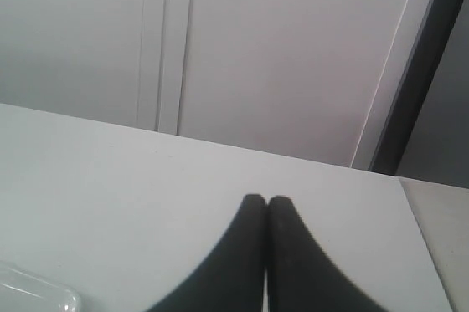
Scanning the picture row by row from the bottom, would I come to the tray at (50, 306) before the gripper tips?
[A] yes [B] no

[A] yes

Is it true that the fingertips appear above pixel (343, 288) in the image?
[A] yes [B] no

[A] yes

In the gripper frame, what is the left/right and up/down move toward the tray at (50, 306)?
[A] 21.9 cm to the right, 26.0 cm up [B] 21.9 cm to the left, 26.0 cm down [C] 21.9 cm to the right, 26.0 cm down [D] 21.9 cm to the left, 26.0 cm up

[B] 21.9 cm to the left, 26.0 cm down

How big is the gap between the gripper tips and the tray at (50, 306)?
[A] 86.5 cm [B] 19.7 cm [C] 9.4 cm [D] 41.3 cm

[D] 41.3 cm

